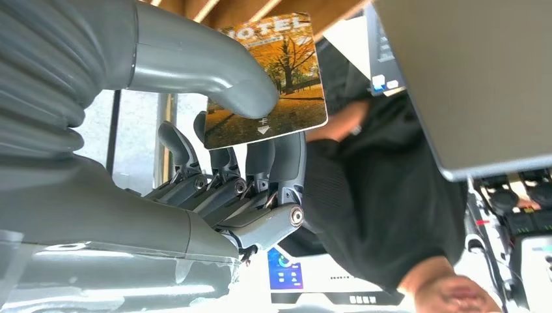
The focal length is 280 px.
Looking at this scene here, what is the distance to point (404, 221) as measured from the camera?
0.530 meters

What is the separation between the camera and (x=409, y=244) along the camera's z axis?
1.732ft

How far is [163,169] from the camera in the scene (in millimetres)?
841

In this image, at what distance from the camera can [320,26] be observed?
0.569 feet

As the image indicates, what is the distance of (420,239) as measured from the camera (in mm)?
527
